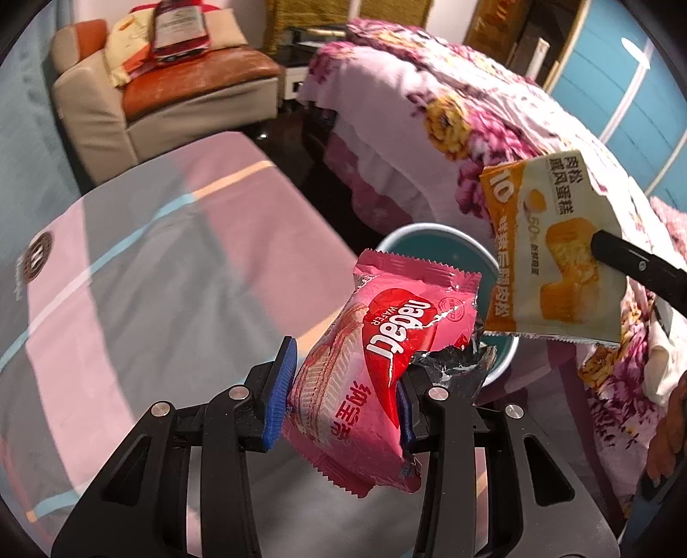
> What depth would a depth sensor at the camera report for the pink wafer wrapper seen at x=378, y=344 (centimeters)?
Somewhere near 9.0 cm.
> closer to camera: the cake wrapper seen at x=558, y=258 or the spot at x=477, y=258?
The cake wrapper seen at x=558, y=258 is nearer the lens.
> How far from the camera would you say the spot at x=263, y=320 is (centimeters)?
It's 20.8 cm away.
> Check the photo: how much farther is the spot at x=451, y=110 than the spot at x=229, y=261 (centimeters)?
The spot at x=451, y=110 is farther by 13.0 cm.
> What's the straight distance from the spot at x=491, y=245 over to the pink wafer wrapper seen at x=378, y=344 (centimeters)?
It comes to 40.0 cm.
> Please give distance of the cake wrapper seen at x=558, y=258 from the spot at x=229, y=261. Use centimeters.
Around 26.0 cm, point to point.
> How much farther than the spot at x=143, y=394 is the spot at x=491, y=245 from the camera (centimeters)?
23.3 cm more distance.
